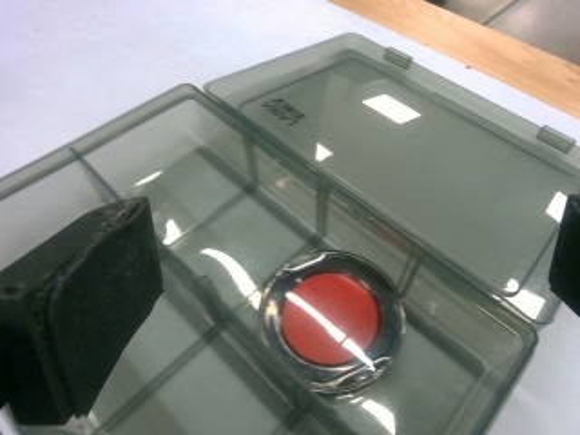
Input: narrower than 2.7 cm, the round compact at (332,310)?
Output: nope
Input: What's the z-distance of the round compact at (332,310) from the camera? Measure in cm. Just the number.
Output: 16.6
